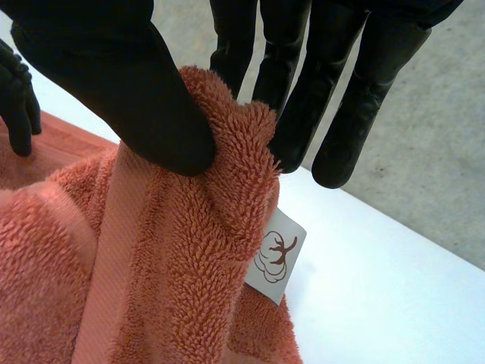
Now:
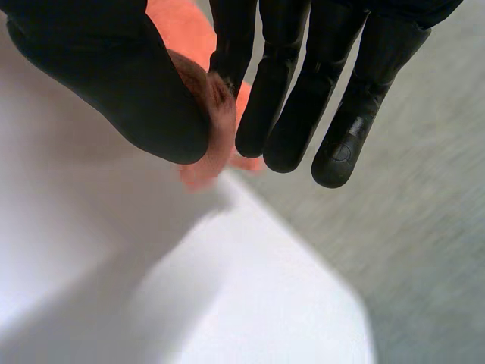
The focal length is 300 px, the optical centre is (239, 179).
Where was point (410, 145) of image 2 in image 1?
out of view
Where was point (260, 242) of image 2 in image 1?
[449, 289]
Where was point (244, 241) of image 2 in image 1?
[436, 294]
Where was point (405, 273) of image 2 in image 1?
out of view
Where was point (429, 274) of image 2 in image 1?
out of view
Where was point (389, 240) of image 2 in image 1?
out of view
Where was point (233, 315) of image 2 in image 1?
out of view
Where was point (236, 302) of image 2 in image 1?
out of view
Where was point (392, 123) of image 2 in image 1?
out of view
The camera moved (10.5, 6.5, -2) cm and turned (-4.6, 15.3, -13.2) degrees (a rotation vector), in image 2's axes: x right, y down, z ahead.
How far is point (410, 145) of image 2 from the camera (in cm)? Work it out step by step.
In image 1: out of view, so can't triangulate
Depth by eye ≈ 58.7 cm
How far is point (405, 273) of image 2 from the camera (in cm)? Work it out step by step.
In image 1: out of view, so can't triangulate
Depth by eye ≈ 63.0 cm
